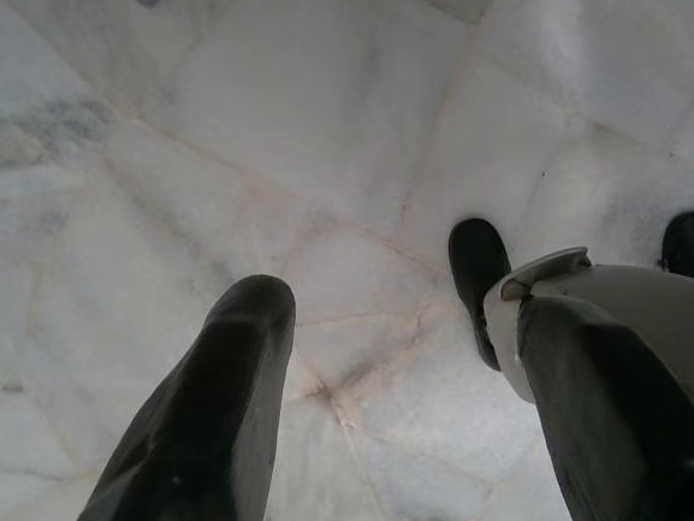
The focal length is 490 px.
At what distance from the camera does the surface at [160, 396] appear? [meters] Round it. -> 0.07 m
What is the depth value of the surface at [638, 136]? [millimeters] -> 580 mm
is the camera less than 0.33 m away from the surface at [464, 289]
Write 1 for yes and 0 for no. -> 0
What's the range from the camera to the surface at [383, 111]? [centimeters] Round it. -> 61 cm
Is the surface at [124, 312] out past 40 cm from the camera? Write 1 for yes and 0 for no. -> 1
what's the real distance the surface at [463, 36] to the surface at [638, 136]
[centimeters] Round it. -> 24 cm
